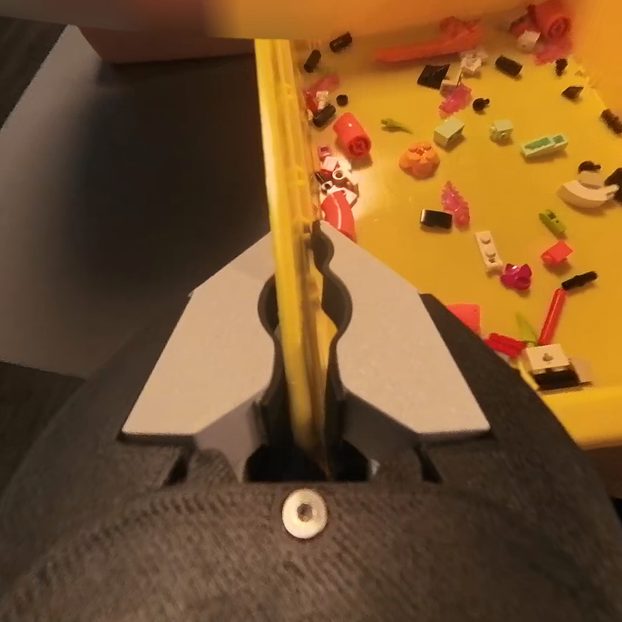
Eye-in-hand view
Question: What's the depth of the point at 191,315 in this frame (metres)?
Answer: 0.090

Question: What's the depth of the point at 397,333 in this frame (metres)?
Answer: 0.086

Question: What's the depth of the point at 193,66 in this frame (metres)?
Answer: 0.274

